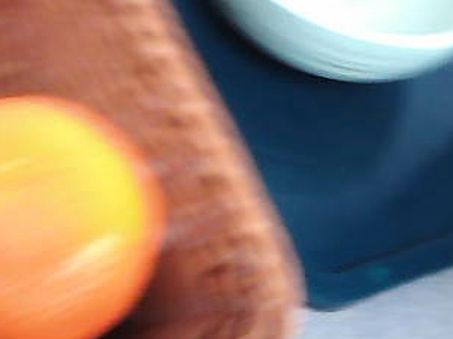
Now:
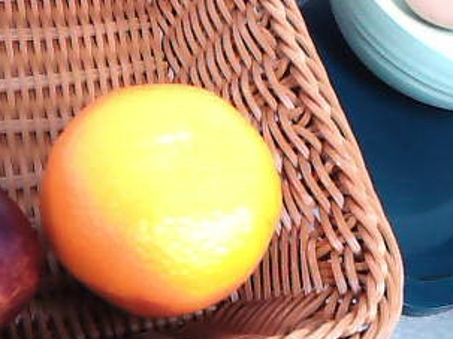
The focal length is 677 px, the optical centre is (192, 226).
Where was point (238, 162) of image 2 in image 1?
[93, 181]
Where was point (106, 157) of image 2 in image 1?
out of view
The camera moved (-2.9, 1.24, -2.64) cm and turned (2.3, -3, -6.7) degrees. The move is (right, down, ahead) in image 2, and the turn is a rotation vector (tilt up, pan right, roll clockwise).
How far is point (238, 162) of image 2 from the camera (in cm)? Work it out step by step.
In image 1: (93, 181)
Lens distortion: small
With the camera's turn undone = (93, 181) rotated by (-2.3, 3, 6.7) degrees = (133, 199)
Disparity in x = 133 - 238 = -105 px
Pixels from centre = 133 - 192 = -59 px
Depth = (focal length * move right - pixels from centre * move ahead) / disparity = (677 * (-2.9) - (-59) * (-2.64)) / (-105) = (-1963.3 - 155.76) / (-105) = -2119.06 / (-105) = 20.2 cm
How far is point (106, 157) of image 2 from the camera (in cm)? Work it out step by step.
In image 1: out of view, so can't triangulate
Depth ≈ 19.9 cm
